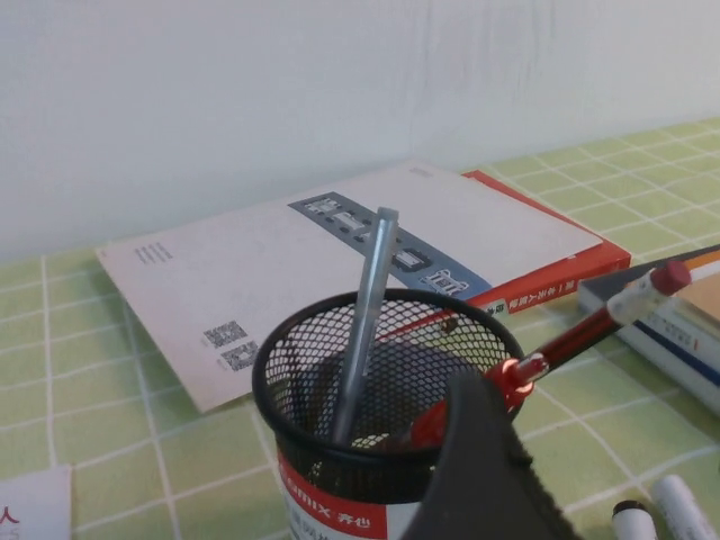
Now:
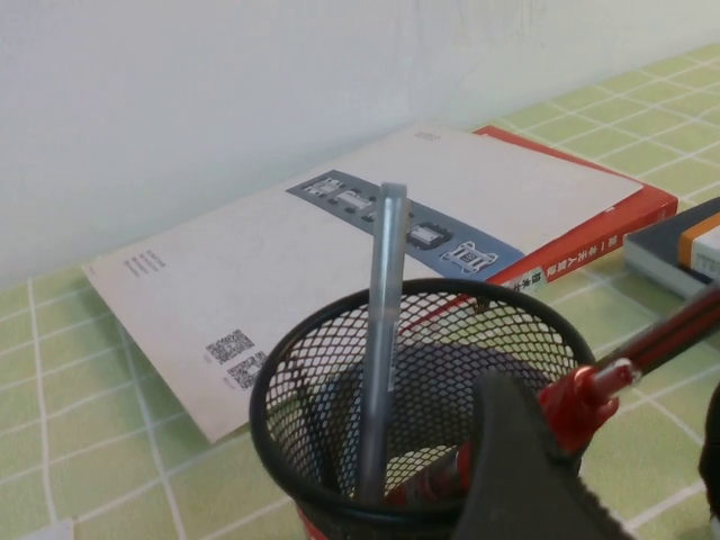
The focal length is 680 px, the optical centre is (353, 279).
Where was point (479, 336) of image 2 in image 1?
[441, 341]
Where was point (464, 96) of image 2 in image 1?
[458, 141]
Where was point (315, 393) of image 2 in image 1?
[303, 370]
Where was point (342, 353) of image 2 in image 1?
[329, 341]
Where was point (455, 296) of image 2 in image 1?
[426, 306]
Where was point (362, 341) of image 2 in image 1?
[346, 334]
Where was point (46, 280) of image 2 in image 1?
[58, 258]
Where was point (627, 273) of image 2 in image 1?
[578, 314]
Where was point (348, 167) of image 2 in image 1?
[346, 191]
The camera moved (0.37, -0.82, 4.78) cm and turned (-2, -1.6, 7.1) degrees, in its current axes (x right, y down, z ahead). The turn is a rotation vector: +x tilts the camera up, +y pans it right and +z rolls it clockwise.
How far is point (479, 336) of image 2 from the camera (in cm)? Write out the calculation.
In image 1: (441, 341)
Lens distortion: small
Without the rotation = (441, 341) rotated by (2, 1.6, -7.1) degrees = (466, 305)
Shift in y = 305 - 336 = -31 px
Pixels from centre = 305 - 279 = 26 px
Depth = (focal length * move down - pixels from centre * move ahead) / shift = (680 * (-0.82) - 26 * 4.78) / (-31) = (-557.6 - 124.28) / (-31) = -681.88 / (-31) = 22.0 cm
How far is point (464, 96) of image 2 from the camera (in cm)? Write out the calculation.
In image 1: (458, 141)
Lens distortion: small
Without the rotation = (458, 141) rotated by (2, 1.6, -7.1) degrees = (459, 102)
Shift in y = 102 - 96 = 6 px, too small to triangulate
Depth by eye: about 57.3 cm
